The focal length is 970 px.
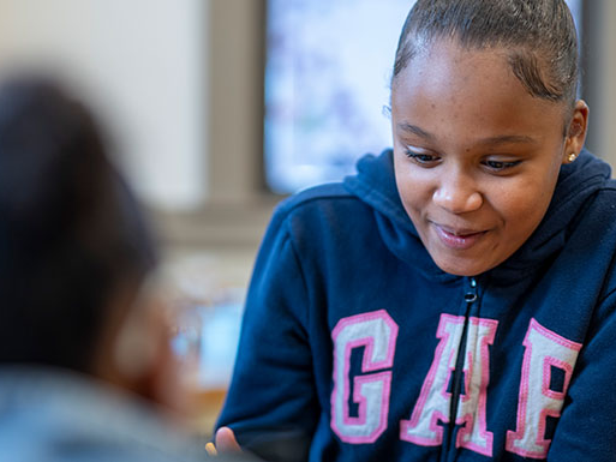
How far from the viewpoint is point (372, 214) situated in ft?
3.80

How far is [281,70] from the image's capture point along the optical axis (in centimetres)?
312

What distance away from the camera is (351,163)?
3.18 m

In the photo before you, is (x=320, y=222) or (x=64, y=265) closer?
(x=64, y=265)

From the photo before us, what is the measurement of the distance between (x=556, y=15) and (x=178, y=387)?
0.59m

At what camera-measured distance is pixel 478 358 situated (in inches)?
42.4

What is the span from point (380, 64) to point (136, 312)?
261 centimetres

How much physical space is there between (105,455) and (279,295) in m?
0.58

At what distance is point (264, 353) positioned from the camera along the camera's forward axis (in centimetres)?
112

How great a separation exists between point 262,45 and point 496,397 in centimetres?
220

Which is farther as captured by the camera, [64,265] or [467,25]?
[467,25]

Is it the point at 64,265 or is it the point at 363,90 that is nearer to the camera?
the point at 64,265

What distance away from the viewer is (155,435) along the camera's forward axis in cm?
59

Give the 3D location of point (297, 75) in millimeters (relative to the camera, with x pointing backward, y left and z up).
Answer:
(-3126, 36, 501)

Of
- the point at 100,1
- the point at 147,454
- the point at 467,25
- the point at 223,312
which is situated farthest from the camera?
the point at 100,1

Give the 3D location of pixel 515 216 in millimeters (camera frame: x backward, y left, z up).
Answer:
(-1036, -215, 15)

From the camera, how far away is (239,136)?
3.08 m

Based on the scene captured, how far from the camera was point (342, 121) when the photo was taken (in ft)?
10.3

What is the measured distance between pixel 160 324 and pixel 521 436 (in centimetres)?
55

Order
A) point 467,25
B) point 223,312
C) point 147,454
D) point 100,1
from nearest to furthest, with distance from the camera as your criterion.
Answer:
point 147,454, point 467,25, point 223,312, point 100,1

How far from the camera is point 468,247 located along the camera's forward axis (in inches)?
41.6

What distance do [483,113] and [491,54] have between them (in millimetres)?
58

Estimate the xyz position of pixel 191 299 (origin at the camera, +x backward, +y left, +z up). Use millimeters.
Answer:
(-2434, 294, -173)
